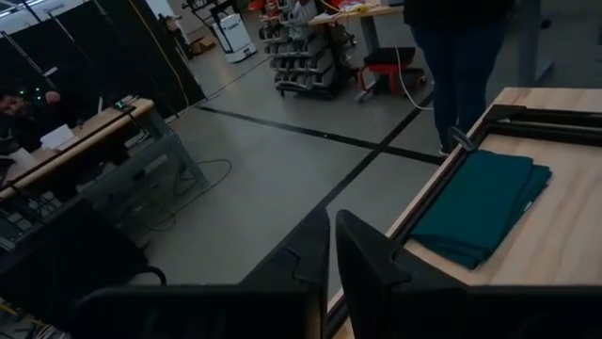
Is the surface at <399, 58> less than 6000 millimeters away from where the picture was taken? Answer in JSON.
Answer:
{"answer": true}
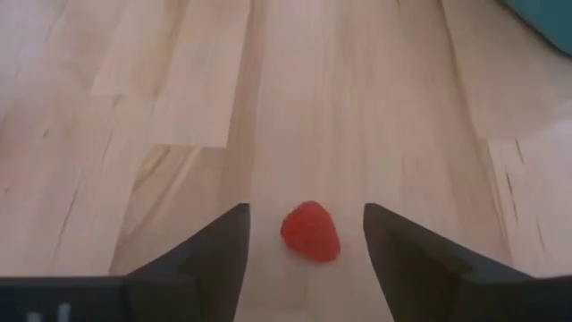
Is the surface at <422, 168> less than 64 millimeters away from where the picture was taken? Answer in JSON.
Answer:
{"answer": false}
